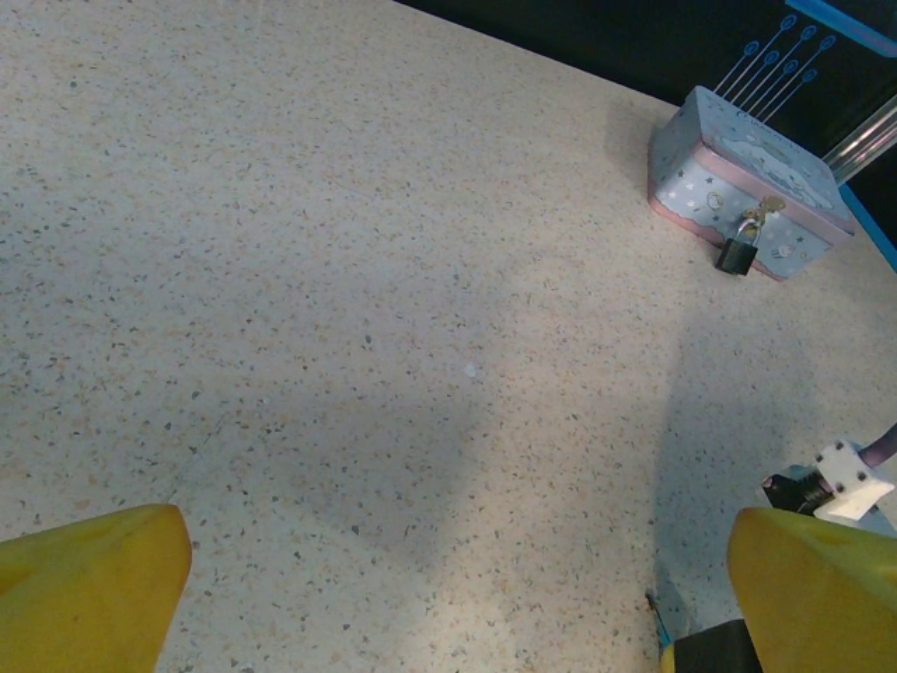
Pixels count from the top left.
<question>Point to a tin, then give the depth in centimeters.</question>
<answer>(729, 166), 46.9 cm</answer>
<question>Locate the padlock with one point.</question>
<answer>(735, 254)</answer>
